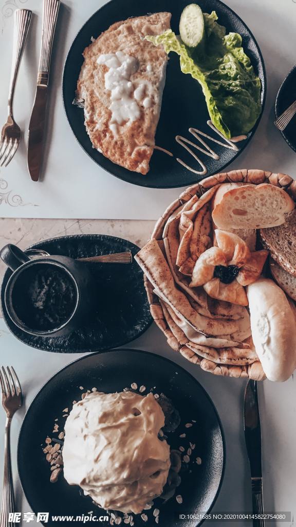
What does the flatbread at (98, 97) measure across, in m?

0.117 metres.

What does the whipped cream dessert measure across, in m?

0.128 metres.

What does the flower-shaped pastry measure across, in m?

0.080 metres.

What does the sliced baguette at (253, 207) measure across, in m?

0.052 metres.

camera to the sliced baguette at (253, 207) distance pls
(in m)

0.732 metres.

How long is the flatbread at (98, 97), as best you can tell, in m?

0.203 metres.

At what distance from the camera does the whipped cream dessert appear, in m?

0.739 metres.

Give the depth of the stacked pita bread at (193, 304) relative to the camera. (in m)

0.754 metres.

